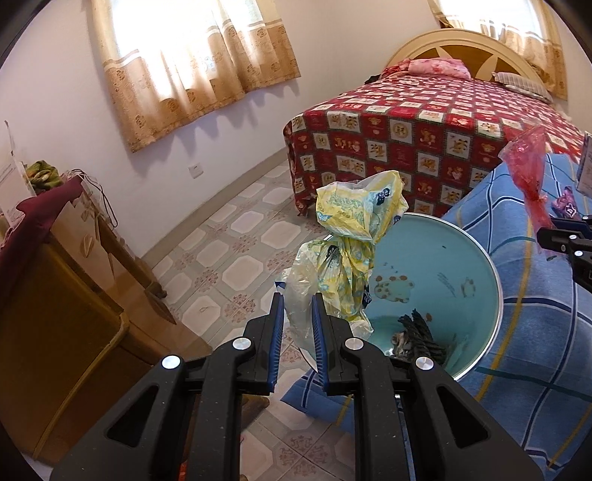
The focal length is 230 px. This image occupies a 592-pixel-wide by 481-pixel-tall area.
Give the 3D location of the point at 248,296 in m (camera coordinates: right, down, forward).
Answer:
(-0.214, 0.254, 1.009)

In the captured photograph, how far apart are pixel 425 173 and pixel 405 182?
0.313 feet

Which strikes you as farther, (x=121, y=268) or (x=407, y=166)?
(x=407, y=166)

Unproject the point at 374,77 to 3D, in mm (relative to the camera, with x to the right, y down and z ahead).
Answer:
(854, -1788, 1960)

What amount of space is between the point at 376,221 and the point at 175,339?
53.3 centimetres

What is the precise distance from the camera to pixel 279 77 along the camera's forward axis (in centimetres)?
158.9

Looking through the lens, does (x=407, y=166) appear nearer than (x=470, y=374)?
No

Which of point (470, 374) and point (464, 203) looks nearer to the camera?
point (470, 374)

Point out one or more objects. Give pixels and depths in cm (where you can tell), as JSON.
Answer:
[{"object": "pink cellophane wrapper", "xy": [529, 173]}, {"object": "light blue bin", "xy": [439, 274], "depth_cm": 27.7}, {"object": "red patterned cover", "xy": [417, 139], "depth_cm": 62.6}, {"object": "crumpled yellow plastic bag", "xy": [349, 229], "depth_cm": 14.1}, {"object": "wooden cabinet", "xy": [53, 297]}]

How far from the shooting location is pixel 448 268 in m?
0.26

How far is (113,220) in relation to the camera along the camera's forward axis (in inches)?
39.96

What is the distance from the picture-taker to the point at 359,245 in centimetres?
14.1

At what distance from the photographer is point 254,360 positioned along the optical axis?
69 mm

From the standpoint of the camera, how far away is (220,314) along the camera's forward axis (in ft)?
3.18

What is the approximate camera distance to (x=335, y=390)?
0.06 m

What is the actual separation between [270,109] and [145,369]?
1.96 metres

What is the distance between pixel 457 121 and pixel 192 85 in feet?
4.73

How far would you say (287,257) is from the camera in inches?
44.25
